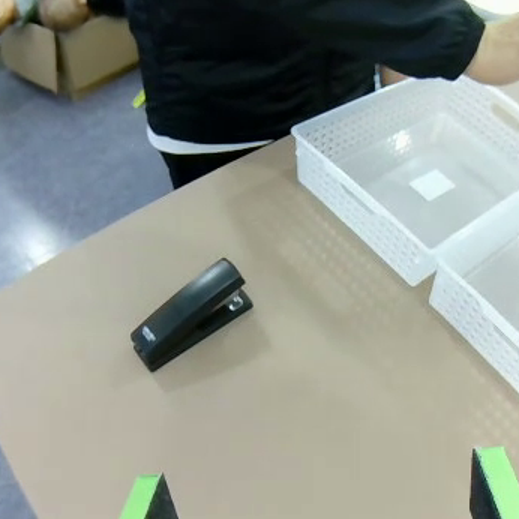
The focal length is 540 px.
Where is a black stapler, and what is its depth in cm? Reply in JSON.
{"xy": [212, 300], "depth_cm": 47.8}
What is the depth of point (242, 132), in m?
0.738
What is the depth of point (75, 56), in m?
1.934
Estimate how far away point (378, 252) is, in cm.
57.1
